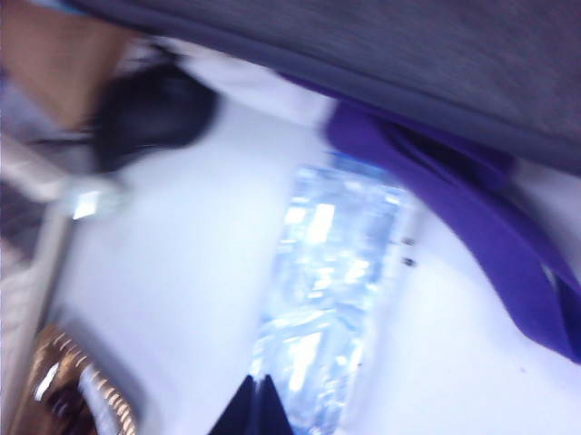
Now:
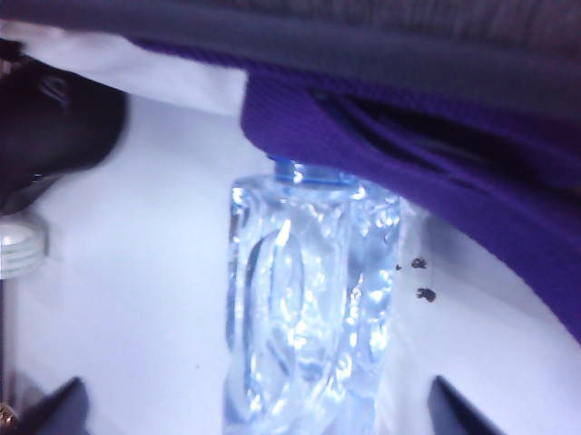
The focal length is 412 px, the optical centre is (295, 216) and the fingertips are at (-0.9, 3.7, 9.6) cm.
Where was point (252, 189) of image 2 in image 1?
[316, 171]
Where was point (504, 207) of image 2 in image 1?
[463, 195]
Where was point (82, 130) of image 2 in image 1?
[185, 118]
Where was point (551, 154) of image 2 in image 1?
[490, 166]
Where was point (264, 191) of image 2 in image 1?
[327, 174]
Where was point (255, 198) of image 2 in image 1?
[320, 177]
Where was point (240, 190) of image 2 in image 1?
[307, 170]
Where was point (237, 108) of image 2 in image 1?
[313, 122]
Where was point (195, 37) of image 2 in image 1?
[326, 81]
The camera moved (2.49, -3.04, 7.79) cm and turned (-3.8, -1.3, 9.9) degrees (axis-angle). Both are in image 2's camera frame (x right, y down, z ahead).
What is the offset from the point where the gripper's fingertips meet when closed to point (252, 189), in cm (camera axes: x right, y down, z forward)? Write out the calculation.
Match in image 1: (316, 171)
Lens distortion: small
Without the rotation = (316, 171) rotated by (3.8, 1.3, -9.9) degrees = (315, 139)
Parallax in x = 315 - 252 = 63 px
Pixels from centre = 315 - 295 = 20 px
Depth = (focal length × move right - pixels from centre × move ahead) / parallax = (412 × 2.49 - 20 × 7.79) / 63 = (1025.88 - 155.8) / 63 = 870.08 / 63 = 13.8 cm
Right of the camera = (x - centre x) × depth / focal length = (252 - 295) × 13.8 / 412 = -1.4 cm
Down from the camera = (y - centre y) × depth / focal length = (189 - 216) × 13.8 / 412 = -0.9 cm
Offset = (right, down, depth) - fingertips = (-1.4, -0.9, 13.8) - (-0.9, 3.7, 9.6) = (-0.5, -4.6, 4.2) cm
If I closed now, would that point be between the fingertips? no
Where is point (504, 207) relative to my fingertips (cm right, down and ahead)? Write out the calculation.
Match in image 1: (463, 195)
Lens distortion: small
Without the rotation = (463, 195) rotated by (3.8, 1.3, -9.9) degrees = (467, 137)
Parallax in y = 137 - 207 = -70 px
Pixels from centre = 137 - 216 = -79 px
Depth = (focal length × move down - pixels from centre × move ahead) / parallax = (412 × (-3.04) - (-79) × 7.79) / (-70) = (-1252.48 - (-615.41)) / (-70) = -637.07 / (-70) = 9.1 cm
Right of the camera = (x - centre x) × depth / focal length = (504 - 295) × 9.1 / 412 = 4.6 cm
Down from the camera = (y - centre y) × depth / focal length = (207 - 216) × 9.1 / 412 = -0.2 cm
Offset = (right, down, depth) - fingertips = (4.6, -0.2, 9.1) - (-0.9, 3.7, 9.6) = (5.5, -3.9, -0.5) cm
If I closed now, would that point be between the fingertips? no
